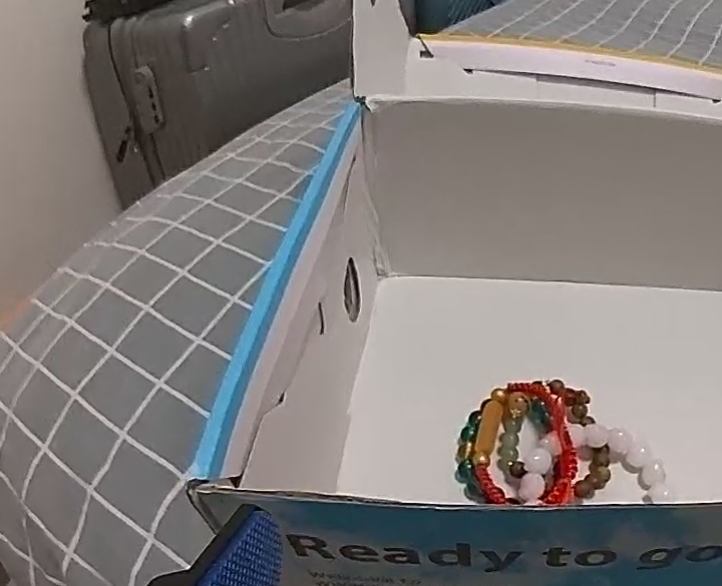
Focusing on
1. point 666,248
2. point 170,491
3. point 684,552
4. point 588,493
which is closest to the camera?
point 684,552

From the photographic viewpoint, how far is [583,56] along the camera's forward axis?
1.635 feet

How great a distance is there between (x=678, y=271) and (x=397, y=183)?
17.9cm

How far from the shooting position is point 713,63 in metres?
0.768

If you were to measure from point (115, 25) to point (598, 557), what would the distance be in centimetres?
74.5

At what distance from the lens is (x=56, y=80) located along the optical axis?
0.744 meters

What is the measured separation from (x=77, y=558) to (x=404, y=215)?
259mm

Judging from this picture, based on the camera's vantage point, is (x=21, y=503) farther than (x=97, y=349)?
No

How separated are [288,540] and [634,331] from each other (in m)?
0.247

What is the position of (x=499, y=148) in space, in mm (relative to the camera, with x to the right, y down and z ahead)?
(71, -77, 315)

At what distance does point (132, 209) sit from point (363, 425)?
1.077ft

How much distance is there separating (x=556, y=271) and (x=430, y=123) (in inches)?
4.80

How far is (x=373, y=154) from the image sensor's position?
329 mm

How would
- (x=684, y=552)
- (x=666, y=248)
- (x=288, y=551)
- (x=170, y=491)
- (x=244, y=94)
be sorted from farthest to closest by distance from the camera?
(x=244, y=94), (x=666, y=248), (x=170, y=491), (x=288, y=551), (x=684, y=552)

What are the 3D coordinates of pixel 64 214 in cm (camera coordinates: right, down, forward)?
(-44.0, -11.8, 82.6)

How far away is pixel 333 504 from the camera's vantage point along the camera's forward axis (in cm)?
14.3

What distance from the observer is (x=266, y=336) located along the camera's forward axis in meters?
0.195

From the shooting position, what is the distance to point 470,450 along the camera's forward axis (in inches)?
10.61

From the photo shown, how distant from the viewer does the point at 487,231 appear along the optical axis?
0.350 metres

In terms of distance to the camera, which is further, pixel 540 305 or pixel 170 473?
pixel 540 305

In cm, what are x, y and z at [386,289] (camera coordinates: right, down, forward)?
(1.5, -0.2, 37.5)

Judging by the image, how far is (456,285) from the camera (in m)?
0.371

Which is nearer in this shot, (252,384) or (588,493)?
(252,384)
